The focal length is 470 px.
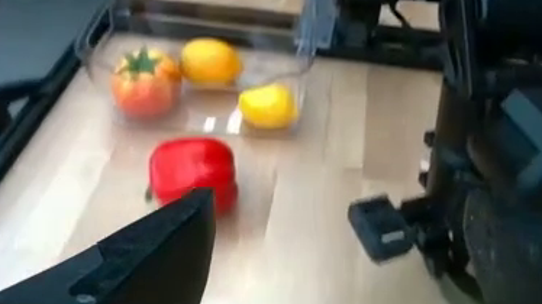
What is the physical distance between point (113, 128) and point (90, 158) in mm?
48

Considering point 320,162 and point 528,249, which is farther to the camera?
point 320,162

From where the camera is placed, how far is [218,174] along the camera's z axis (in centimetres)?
44.3

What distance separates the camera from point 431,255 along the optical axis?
37.5 centimetres

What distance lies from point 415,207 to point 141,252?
32.3cm

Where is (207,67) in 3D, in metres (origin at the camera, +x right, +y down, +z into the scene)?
(-0.075, -0.102, 0.562)

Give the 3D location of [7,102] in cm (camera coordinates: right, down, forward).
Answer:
(-30.5, -5.9, 56.1)

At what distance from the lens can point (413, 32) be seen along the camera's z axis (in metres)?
0.654

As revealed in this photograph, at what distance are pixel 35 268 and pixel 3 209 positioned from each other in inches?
3.29

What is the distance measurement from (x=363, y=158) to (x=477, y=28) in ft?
0.906

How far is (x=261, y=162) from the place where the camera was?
1.743 feet

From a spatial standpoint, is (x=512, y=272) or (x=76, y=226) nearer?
(x=512, y=272)

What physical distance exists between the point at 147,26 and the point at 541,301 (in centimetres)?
66.6

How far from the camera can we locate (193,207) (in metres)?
0.095

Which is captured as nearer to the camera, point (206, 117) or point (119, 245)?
point (119, 245)

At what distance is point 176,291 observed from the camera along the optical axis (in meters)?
0.086

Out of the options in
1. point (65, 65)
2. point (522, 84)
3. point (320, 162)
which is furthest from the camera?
point (65, 65)

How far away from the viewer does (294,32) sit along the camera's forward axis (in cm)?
66.3

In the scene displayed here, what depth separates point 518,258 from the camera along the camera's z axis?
0.081 m

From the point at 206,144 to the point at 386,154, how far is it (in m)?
0.214

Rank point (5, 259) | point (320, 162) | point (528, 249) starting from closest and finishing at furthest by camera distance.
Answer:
point (528, 249), point (5, 259), point (320, 162)

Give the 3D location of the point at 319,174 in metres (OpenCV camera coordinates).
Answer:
(0.054, 0.024, 0.521)

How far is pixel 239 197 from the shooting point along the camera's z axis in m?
0.501
